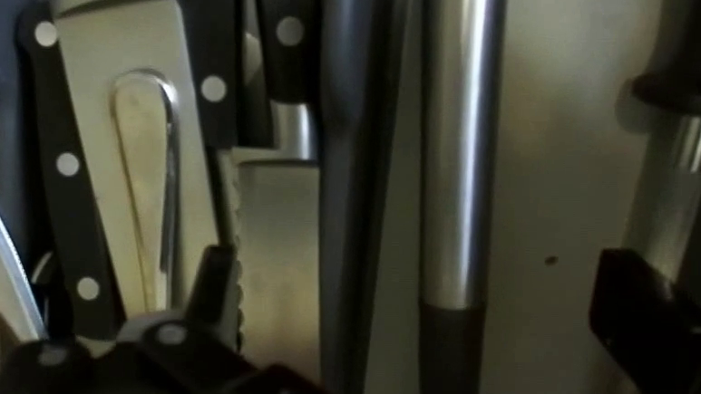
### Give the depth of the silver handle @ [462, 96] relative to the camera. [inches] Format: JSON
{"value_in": 6.8}

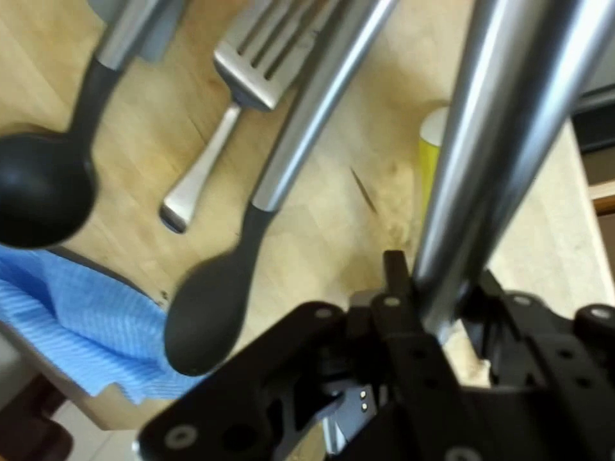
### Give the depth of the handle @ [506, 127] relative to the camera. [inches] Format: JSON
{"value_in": 3.2}

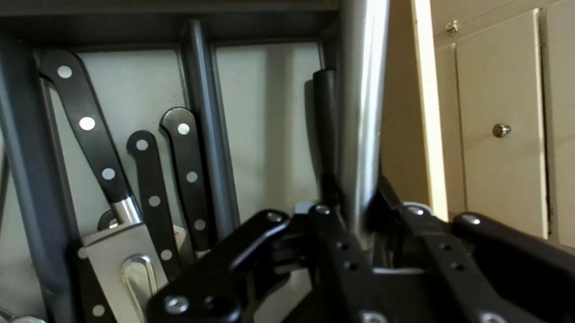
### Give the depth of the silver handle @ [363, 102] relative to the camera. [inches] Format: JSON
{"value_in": 5.7}

